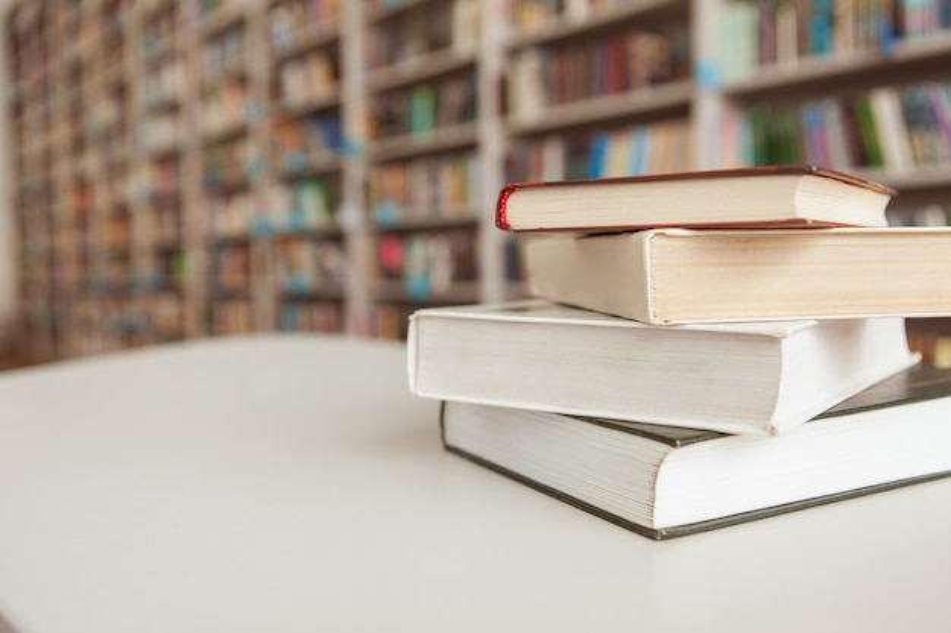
The scene depth at the spot at <673, 355> is 475 millimetres.
The camera is separated from the book at <649, 363> by 480 millimetres.
The camera's distance to the book with red cover at <696, 202> comes out to 476 millimetres.
The camera's distance to the spot at <570, 328> comes out to 502 millimetres.
Seen from the camera, the spot at <695, 278> lies at a depth of 475 millimetres.
